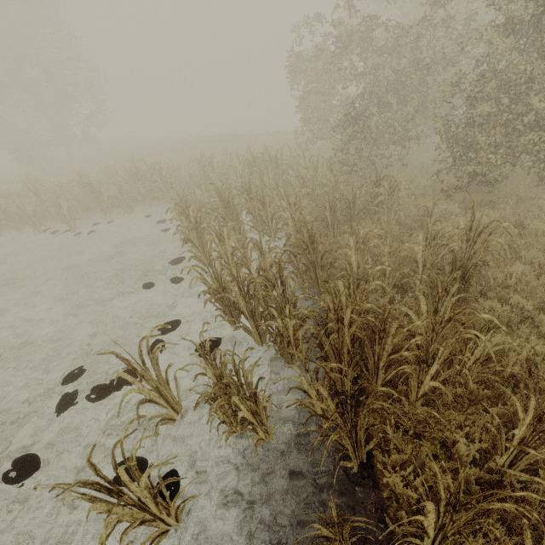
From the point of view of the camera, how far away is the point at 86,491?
3883 millimetres

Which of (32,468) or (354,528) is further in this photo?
(32,468)

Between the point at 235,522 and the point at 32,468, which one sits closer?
the point at 235,522

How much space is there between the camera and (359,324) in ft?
11.2

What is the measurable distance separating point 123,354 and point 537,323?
309 inches

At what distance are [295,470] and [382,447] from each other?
116 cm

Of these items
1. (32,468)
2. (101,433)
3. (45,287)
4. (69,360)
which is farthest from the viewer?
(45,287)

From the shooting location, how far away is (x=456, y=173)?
779cm

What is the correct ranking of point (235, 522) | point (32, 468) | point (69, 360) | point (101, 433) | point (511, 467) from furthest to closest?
point (69, 360) → point (101, 433) → point (32, 468) → point (235, 522) → point (511, 467)

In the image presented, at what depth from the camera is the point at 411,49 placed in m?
8.71

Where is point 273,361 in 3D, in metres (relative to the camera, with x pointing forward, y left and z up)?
(4.96, -0.02, -1.62)

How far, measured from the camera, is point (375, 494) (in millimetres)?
3125

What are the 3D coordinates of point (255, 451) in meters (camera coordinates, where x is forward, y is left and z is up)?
(3.80, 0.24, -2.50)

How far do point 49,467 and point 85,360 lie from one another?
6.93 feet

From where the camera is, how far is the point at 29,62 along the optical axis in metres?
20.7

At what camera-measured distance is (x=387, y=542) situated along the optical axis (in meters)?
2.79

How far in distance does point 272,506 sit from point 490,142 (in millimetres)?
8990

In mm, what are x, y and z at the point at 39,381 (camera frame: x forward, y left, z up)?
(5648, 4828, -2268)

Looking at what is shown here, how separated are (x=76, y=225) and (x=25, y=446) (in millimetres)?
10138

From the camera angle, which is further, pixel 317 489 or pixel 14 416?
pixel 14 416

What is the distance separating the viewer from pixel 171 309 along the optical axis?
6.88 metres

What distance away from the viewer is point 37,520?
3693mm

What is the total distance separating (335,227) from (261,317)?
3.60 metres
